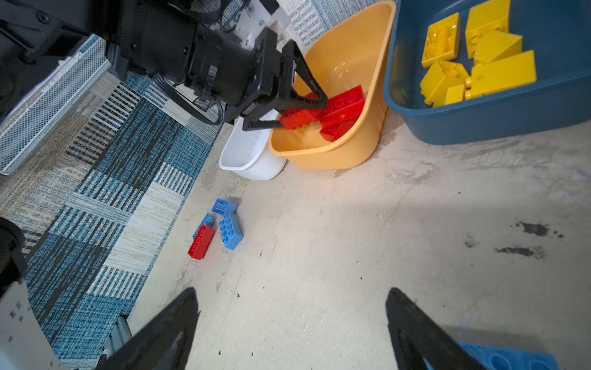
<question>Is advancing the gripper 18 centimetres too little to take its fingertips up to the red lego at (200, 245)?
[A] Yes [B] No</question>
<answer>A</answer>
<question>Across the image, toward the orange tub at (345, 58), which way does the blue brick at (231, 230) need to go? Left or right?
[A] right [B] left</question>
<answer>A</answer>
<question>With the red lego at (200, 245) as the reference, is the orange tub at (345, 58) to its left or right in the image?
[A] left [B] right</question>
<answer>B</answer>
<question>The white tub at (261, 166) left of the jaws?
[A] Yes [B] No</question>
<answer>A</answer>
<question>After the gripper moves 14 centimetres in its pointing direction, are the fingertips beyond the point level with the blue brick at (231, 230)?
[A] No [B] Yes</question>
<answer>A</answer>
